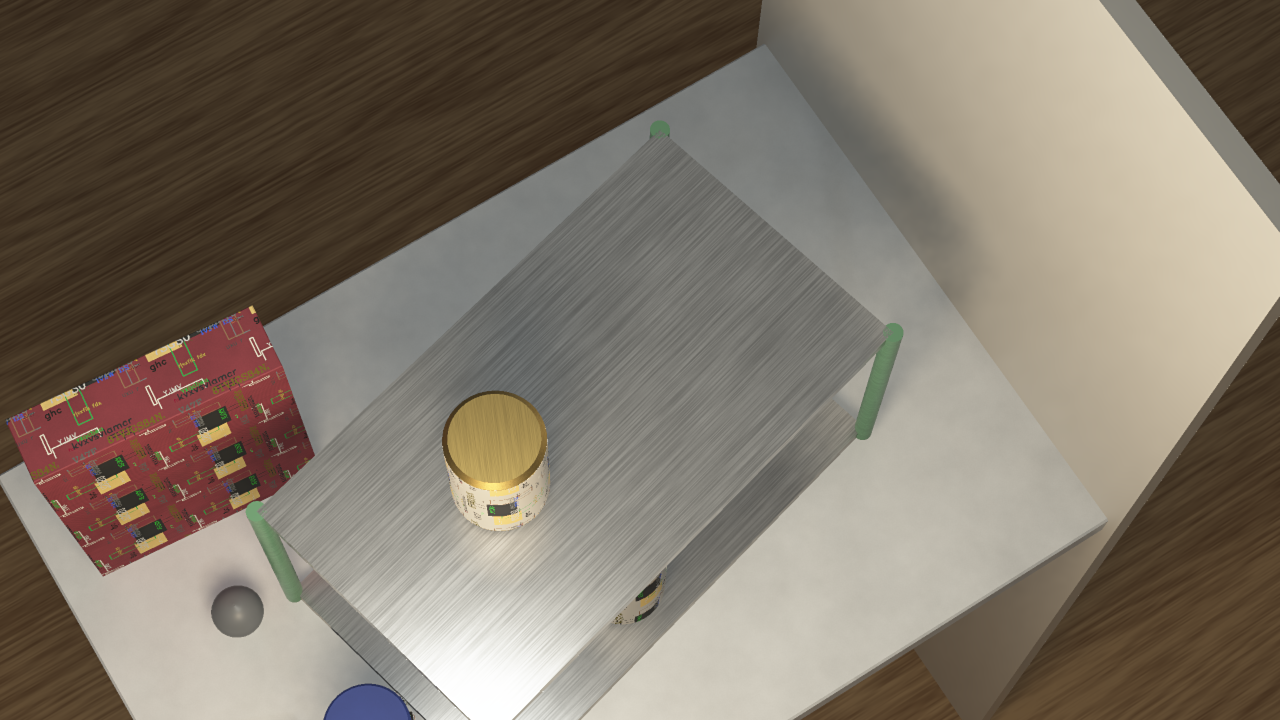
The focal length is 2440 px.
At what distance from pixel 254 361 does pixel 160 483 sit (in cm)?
15.7

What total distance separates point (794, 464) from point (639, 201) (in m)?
0.299

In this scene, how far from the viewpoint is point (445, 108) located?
3.135 meters

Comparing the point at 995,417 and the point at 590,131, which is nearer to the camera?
the point at 995,417

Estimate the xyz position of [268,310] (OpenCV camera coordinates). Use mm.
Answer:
(-462, -62, 3036)

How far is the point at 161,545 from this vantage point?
2033 mm

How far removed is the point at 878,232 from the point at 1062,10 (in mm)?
546

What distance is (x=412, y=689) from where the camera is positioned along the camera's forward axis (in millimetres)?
1991

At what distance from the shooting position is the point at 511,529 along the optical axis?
70.82 inches

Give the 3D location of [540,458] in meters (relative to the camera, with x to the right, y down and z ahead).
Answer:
(-0.070, 0.069, 1.710)

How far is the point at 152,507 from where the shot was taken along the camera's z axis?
1946mm

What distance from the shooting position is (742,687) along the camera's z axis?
6.585 ft

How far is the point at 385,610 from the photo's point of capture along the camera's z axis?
1781 mm

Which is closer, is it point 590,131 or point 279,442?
point 279,442

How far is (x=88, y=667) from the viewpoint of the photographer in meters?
2.878

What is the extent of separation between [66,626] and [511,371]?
1.239m

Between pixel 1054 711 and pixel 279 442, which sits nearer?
pixel 279 442
